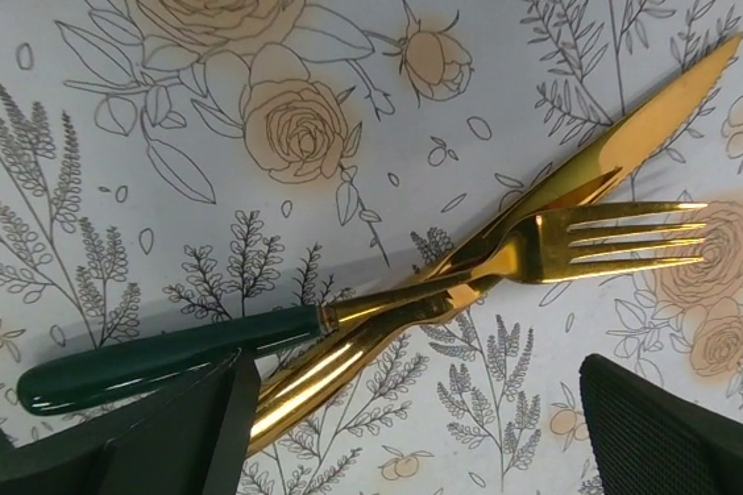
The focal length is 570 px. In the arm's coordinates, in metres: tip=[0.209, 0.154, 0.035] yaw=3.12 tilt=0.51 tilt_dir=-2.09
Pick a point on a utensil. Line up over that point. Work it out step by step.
Utensil: at (302, 385)
Going straight down, the gripper lands at: (398, 326)
Error right in the image ~ -0.030 m
Error up in the image ~ -0.018 m
Image right, in the arm's axes = (cos(yaw), sin(yaw)) = (cos(3.12), sin(3.12)) = (-1.000, 0.022)
Image up, in the arm's axes = (-sin(yaw), cos(yaw)) = (-0.022, -1.000)
Move = error right * image right + error up * image up = -0.030 * (-1.000, 0.022) + (-0.018) * (-0.022, -1.000) = (0.030, 0.017) m
Goal = tip + move = (0.209, 0.154) + (0.030, 0.017) = (0.239, 0.171) m
Distance to move = sqrt(0.030**2 + 0.017**2) = 0.034 m
Lined up already (within 0.02 m)? 0.034 >= 0.02, so no
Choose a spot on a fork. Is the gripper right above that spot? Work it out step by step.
Fork: at (550, 244)
Going straight down, the gripper lands at: (398, 326)
Error right in the image ~ 0.045 m
Error up in the image ~ 0.022 m
Image right, in the arm's axes = (cos(yaw), sin(yaw)) = (cos(3.12), sin(3.12)) = (-1.000, 0.022)
Image up, in the arm's axes = (-sin(yaw), cos(yaw)) = (-0.022, -1.000)
Move = error right * image right + error up * image up = 0.045 * (-1.000, 0.022) + 0.022 * (-0.022, -1.000) = (-0.045, -0.021) m
Goal = tip + move = (0.209, 0.154) + (-0.045, -0.021) = (0.164, 0.133) m
Distance to move = sqrt((-0.045)**2 + (-0.021)**2) = 0.050 m
Lined up (within 0.02 m)? 0.050 >= 0.02, so no
